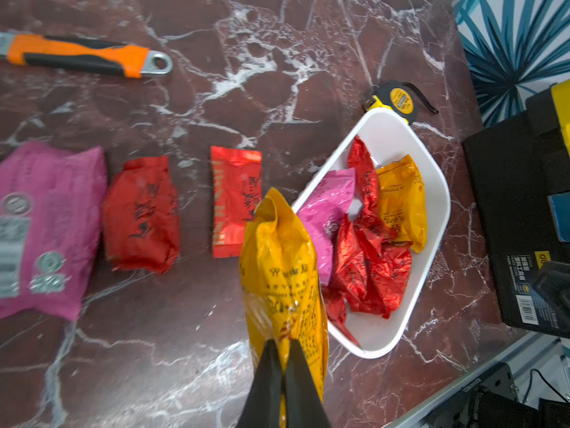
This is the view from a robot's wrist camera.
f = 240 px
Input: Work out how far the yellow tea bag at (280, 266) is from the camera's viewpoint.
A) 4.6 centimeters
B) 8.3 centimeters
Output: B) 8.3 centimeters
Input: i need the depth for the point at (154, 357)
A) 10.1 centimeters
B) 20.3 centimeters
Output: B) 20.3 centimeters
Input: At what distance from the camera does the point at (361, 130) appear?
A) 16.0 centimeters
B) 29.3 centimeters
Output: B) 29.3 centimeters
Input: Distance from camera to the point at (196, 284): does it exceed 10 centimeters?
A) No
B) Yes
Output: B) Yes
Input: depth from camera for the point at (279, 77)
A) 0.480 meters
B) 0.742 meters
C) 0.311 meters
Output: C) 0.311 meters
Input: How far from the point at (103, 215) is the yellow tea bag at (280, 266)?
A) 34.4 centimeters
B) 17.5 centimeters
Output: B) 17.5 centimeters
